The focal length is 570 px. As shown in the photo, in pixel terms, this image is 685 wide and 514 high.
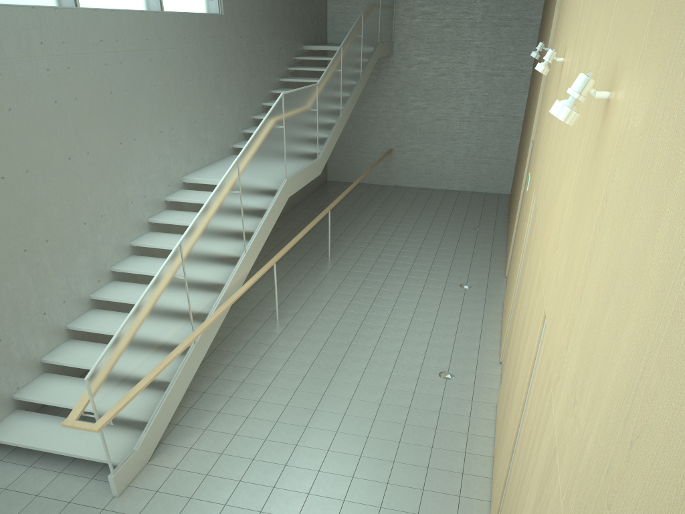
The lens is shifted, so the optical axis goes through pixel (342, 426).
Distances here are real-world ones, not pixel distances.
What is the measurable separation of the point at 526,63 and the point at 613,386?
13928 millimetres

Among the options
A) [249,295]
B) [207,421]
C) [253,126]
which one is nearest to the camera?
[207,421]

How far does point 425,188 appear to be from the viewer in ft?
47.3

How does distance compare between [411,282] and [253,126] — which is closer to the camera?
[411,282]

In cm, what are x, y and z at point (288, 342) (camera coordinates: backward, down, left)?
(-736, -110, 70)

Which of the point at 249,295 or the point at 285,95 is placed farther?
the point at 249,295

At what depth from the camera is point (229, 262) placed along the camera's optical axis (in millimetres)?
6387

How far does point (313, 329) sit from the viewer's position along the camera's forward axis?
768cm

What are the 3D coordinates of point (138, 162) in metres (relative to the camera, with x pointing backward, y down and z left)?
(-7.01, -3.27, 2.51)

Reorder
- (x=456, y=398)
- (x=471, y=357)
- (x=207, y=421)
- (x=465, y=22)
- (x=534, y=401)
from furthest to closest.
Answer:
(x=465, y=22) → (x=471, y=357) → (x=456, y=398) → (x=207, y=421) → (x=534, y=401)

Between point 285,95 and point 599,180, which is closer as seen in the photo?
point 599,180

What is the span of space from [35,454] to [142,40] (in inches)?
199

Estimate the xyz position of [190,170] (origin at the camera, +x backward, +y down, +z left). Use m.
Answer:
(-8.24, -3.71, 2.20)

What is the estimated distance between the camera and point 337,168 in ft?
48.4

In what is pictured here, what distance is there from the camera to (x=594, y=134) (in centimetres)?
253

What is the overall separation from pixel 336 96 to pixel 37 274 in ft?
20.0

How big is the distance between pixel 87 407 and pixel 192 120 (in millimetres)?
4911

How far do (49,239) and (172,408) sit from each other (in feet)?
7.12

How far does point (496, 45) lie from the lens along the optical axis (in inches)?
490

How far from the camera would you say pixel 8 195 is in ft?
17.1

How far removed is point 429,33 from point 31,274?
443 inches

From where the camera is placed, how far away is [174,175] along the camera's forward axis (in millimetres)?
7827

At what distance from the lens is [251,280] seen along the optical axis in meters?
6.81
